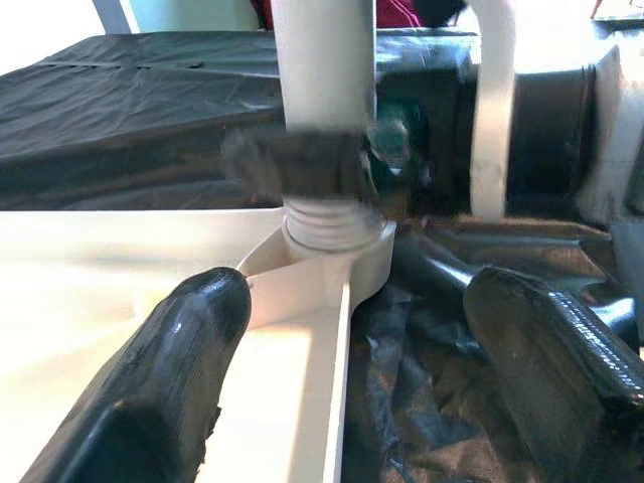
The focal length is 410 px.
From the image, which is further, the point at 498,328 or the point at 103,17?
the point at 103,17

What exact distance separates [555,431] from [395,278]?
0.510ft

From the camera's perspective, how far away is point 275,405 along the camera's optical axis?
16.7 cm

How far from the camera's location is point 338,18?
132 millimetres

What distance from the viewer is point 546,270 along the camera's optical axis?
0.205 meters

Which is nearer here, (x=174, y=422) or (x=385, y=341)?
(x=174, y=422)

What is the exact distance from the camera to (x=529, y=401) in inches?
2.98

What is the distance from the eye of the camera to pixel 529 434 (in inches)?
2.97

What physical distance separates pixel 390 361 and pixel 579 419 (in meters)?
0.125

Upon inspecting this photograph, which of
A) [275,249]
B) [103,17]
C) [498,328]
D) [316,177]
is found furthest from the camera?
[103,17]

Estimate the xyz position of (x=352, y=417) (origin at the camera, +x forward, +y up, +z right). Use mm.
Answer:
(167, -72, 12)

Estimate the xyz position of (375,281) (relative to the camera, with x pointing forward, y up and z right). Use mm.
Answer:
(206, -20, 26)

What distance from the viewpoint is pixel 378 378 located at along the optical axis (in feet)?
0.586

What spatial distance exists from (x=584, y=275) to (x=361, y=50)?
0.489 feet

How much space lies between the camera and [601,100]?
0.336ft

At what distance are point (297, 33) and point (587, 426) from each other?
0.132 metres

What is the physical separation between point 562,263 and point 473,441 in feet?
0.345

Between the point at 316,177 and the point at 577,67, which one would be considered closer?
the point at 577,67

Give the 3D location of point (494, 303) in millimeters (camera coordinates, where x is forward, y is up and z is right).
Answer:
(91, -14, 38)

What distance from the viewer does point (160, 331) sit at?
0.227 ft

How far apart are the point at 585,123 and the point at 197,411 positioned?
11.3cm

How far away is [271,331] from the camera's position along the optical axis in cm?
19.4

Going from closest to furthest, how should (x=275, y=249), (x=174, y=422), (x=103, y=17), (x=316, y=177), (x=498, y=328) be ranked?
(x=174, y=422), (x=498, y=328), (x=316, y=177), (x=275, y=249), (x=103, y=17)
